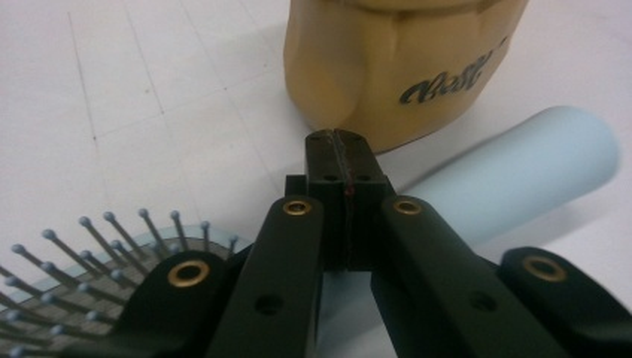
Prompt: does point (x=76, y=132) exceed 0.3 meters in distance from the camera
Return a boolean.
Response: false

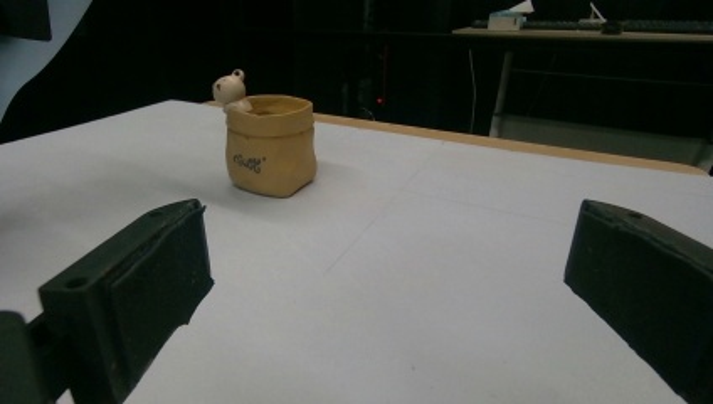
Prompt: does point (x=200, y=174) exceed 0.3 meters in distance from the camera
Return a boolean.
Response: true

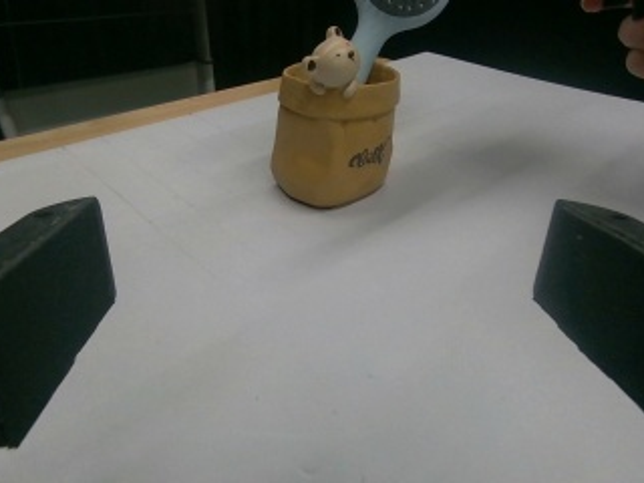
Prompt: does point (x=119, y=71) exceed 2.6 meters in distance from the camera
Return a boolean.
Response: false

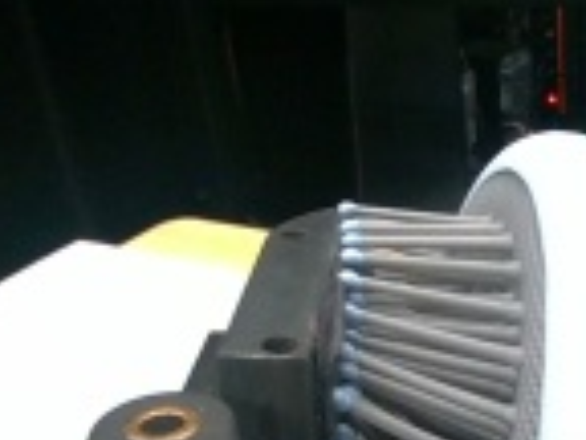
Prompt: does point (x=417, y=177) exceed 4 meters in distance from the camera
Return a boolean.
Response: false

